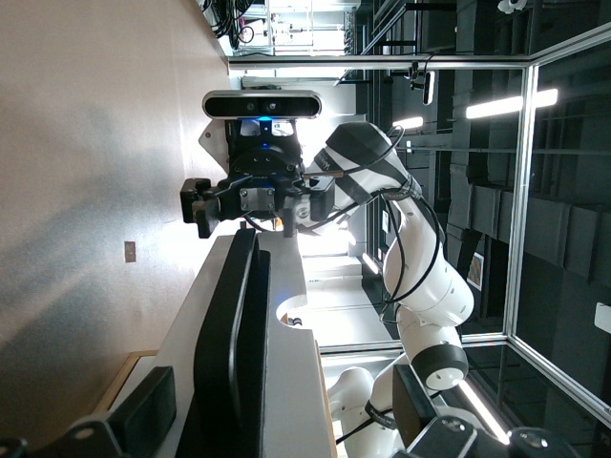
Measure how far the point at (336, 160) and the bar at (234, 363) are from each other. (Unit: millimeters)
~414 millimeters.

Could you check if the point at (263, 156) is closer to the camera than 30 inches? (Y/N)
Y.

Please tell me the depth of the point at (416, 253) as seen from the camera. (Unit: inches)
~23.3 inches.

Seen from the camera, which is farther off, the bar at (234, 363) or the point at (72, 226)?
The point at (72, 226).

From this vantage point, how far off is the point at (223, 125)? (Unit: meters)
~0.343 meters.

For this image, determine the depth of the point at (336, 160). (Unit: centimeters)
~51.9 centimeters.

